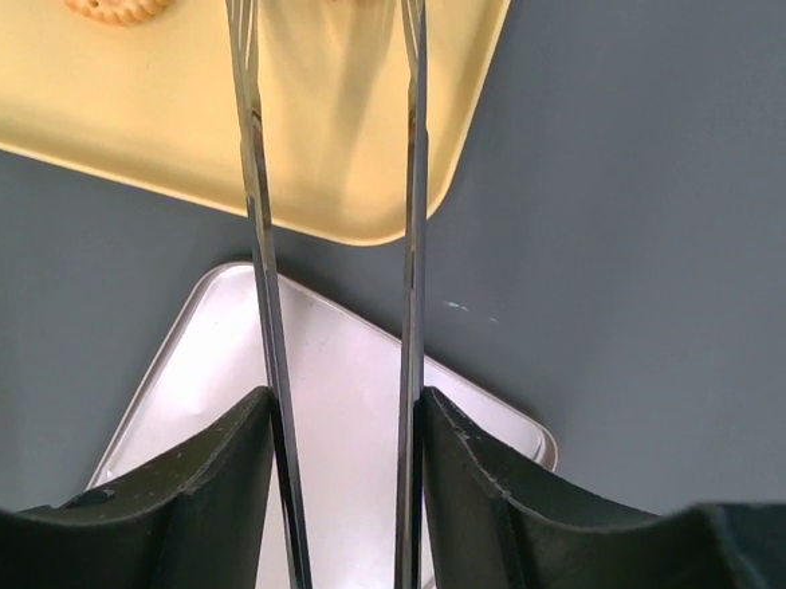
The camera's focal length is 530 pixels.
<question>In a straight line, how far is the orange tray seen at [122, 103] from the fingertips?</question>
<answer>14.3 cm</answer>
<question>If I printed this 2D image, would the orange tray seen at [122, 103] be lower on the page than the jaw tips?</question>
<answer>no</answer>
